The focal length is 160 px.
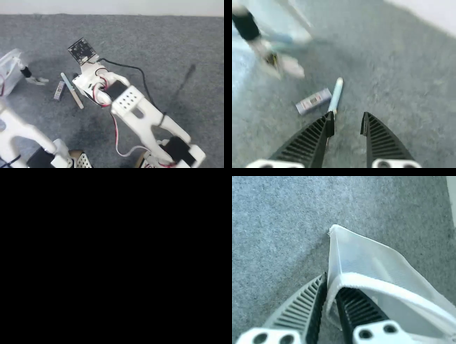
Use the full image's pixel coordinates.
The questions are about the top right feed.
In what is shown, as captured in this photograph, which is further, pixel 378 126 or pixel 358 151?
pixel 358 151

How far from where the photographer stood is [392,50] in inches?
13.11

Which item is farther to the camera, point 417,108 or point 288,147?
point 417,108

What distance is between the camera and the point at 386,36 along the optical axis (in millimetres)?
352

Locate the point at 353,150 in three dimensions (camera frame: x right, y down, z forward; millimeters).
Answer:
(9, 100, 239)

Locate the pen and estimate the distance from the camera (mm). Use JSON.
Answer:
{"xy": [336, 94], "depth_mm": 280}

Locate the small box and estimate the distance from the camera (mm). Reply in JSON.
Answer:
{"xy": [313, 100], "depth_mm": 276}

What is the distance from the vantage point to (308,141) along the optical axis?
0.093 m

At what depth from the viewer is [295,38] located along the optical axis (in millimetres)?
346

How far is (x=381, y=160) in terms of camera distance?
74 mm

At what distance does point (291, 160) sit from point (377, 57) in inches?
10.87

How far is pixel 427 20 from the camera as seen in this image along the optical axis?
1.249ft

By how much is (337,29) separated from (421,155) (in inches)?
11.54

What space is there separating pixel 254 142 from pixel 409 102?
260 mm

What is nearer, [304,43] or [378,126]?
[378,126]

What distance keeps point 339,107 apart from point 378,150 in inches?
7.29

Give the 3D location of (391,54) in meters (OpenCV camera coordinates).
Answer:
(0.093, -0.062, 0.327)

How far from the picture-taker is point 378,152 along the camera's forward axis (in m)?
0.085

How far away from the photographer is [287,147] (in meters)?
0.086
